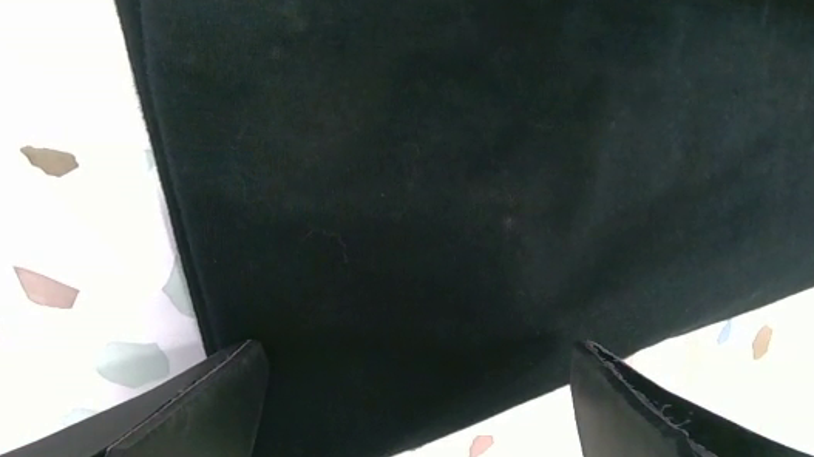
Looking down the gripper's axis, the fingertips are behind the black cloth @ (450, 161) by 4.4 cm.
